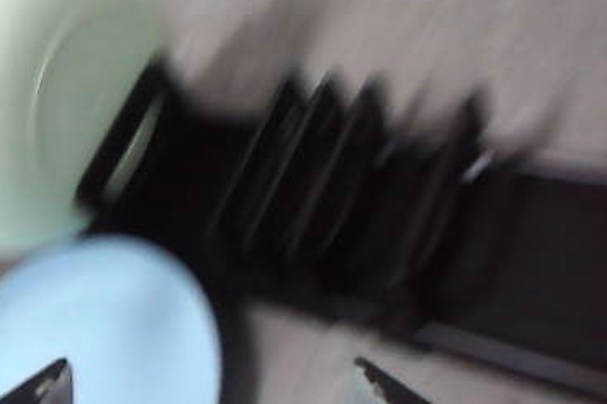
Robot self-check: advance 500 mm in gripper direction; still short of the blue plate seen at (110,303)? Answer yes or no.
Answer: no
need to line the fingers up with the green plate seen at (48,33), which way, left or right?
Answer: I'm going with left.
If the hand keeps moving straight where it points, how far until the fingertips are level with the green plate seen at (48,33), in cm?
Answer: 24.2 cm more.
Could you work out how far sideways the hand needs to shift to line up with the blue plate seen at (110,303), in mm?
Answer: 62 mm to the left to line up with the blue plate seen at (110,303).
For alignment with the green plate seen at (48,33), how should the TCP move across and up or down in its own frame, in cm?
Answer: To center the green plate seen at (48,33) on the tool axis, the gripper moves 7.6 cm to the left and 3.5 cm up.
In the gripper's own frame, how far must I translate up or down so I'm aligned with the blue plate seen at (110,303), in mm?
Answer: The up/down offset of the blue plate seen at (110,303) from the tool axis, in the tool frame, is 132 mm down.
